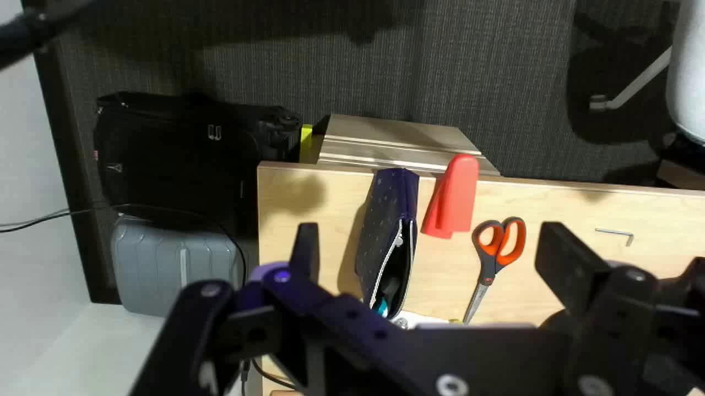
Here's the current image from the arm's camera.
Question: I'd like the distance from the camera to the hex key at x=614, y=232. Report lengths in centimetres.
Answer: 57.9 centimeters

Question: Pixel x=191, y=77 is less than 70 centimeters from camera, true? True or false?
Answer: false

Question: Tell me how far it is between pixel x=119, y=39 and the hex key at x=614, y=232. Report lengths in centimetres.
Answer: 134.4 centimeters

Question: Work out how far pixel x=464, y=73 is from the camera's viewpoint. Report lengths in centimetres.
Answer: 120.3 centimeters

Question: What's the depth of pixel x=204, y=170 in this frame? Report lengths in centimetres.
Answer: 110.4 centimeters

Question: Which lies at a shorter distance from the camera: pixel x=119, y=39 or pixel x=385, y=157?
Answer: pixel x=385, y=157

